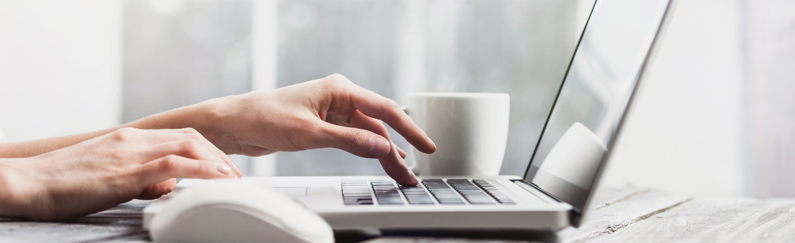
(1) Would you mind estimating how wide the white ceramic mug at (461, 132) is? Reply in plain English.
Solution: Around 0.081 m across.
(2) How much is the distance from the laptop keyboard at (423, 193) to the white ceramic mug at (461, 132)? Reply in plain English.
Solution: Somewhere around 0.154 m.
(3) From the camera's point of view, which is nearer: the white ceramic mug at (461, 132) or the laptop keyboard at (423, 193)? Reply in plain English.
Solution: It looks like the laptop keyboard is nearer.
